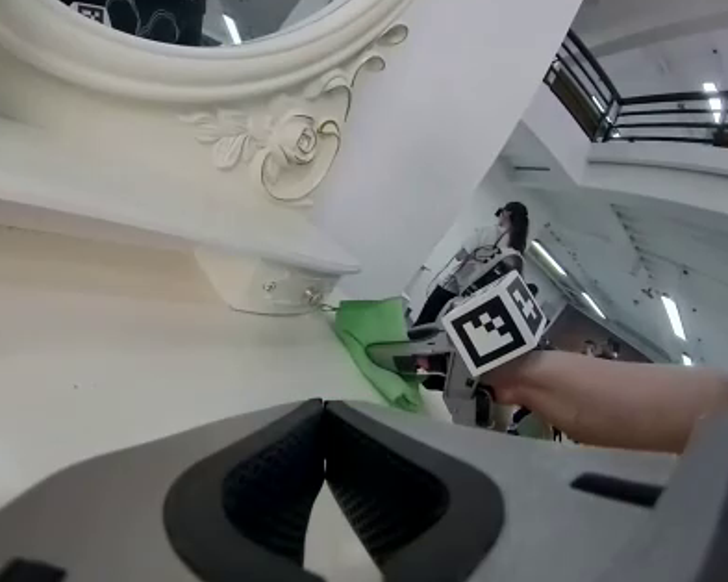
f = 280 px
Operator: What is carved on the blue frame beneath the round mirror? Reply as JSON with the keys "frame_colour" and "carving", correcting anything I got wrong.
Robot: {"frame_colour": "cream white, not blue", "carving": "a rose with leaves and scrolls"}
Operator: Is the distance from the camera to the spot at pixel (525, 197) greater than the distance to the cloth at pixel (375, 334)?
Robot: yep
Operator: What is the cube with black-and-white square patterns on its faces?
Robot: It is a marker cube printed with fiducial tags, mounted by the other gripper.
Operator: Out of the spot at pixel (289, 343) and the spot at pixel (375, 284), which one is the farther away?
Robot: the spot at pixel (375, 284)
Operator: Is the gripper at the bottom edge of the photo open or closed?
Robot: Closed, with its tips touching
